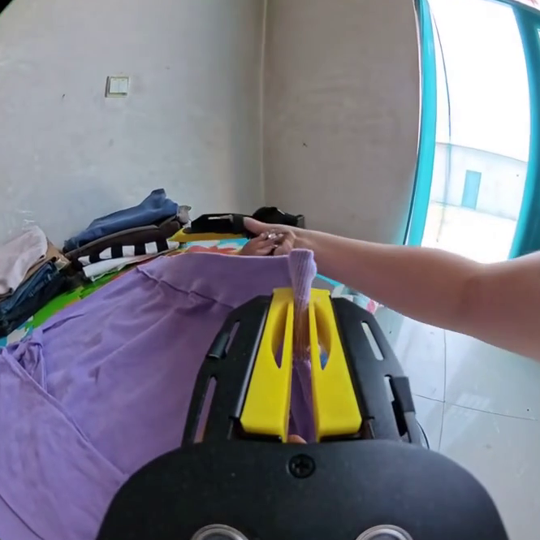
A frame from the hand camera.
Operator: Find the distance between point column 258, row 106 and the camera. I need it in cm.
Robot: 172.2 cm
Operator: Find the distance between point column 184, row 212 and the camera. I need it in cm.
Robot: 93.0 cm
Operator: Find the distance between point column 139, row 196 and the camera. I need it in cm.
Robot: 120.0 cm
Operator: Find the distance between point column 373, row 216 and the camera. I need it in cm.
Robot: 155.0 cm
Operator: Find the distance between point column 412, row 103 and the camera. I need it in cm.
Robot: 110.3 cm
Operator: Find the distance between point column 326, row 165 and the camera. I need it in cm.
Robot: 163.6 cm
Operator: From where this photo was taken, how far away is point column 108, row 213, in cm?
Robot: 107.6 cm
